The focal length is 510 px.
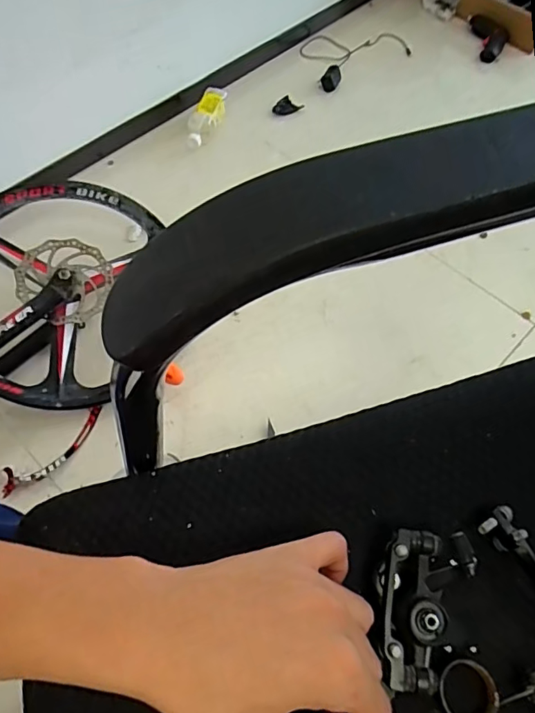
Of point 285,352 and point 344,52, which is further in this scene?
point 344,52

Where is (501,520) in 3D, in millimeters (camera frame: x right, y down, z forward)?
(148, 104, 323)

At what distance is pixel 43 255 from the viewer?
2.840ft

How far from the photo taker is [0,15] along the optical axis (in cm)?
72.1

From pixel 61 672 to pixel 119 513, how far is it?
0.121 meters

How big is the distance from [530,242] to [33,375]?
100.4 centimetres

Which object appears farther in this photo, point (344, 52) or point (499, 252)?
point (344, 52)

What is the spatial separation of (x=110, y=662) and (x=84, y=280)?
0.759m

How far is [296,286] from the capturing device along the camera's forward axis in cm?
97.3

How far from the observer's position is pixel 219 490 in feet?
1.100

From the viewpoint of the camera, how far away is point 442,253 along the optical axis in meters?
1.069

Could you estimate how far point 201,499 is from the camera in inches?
13.08

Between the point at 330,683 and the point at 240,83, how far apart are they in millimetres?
1409

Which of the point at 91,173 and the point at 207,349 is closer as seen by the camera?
the point at 207,349

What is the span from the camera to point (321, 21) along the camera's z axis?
1.411m

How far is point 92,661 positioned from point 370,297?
0.845 meters

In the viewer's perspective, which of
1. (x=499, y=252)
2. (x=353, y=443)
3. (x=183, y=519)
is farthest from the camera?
(x=499, y=252)

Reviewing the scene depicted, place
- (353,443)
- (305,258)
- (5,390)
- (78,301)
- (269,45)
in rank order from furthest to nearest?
(269,45), (78,301), (5,390), (353,443), (305,258)

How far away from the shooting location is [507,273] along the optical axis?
1.050 m

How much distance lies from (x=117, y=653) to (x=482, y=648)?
0.217m

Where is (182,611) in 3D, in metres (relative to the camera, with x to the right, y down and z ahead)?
(-0.037, 0.111, 0.223)

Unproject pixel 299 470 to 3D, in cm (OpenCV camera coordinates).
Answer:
(2.2, 7.6, 34.3)

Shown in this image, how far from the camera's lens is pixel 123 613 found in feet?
0.712
